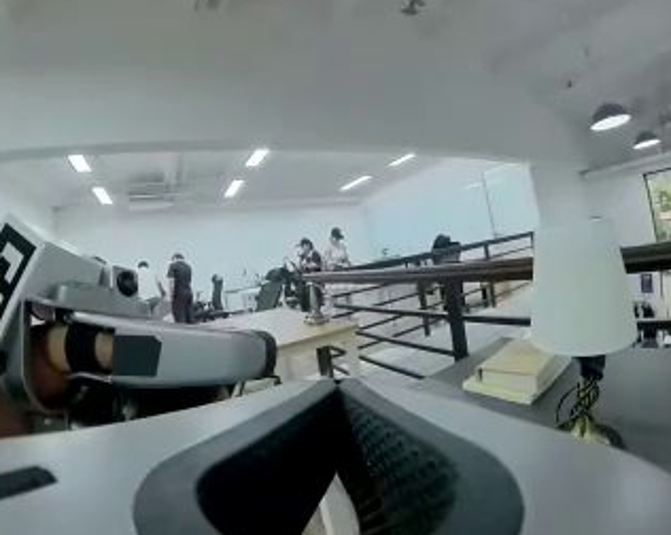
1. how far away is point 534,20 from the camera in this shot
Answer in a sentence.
Point 534,20 lies at roughly 9ft from the camera.
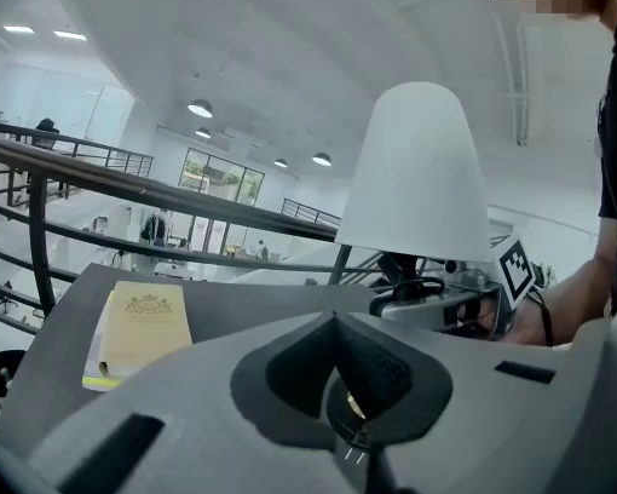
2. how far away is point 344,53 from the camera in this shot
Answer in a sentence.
Point 344,53 lies at roughly 6ft from the camera.
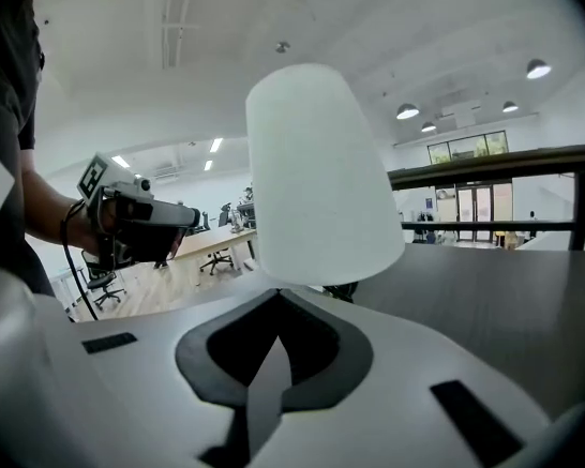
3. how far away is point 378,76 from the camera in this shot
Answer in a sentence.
Point 378,76 lies at roughly 8ft from the camera.
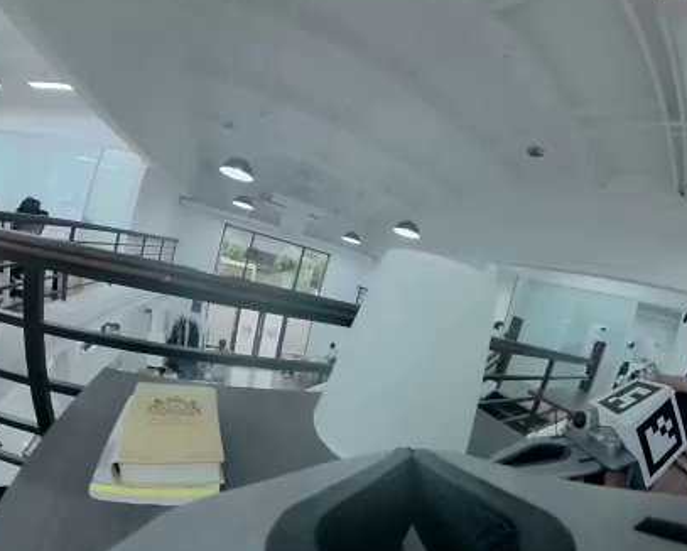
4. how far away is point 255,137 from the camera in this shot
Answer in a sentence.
Point 255,137 lies at roughly 15ft from the camera.
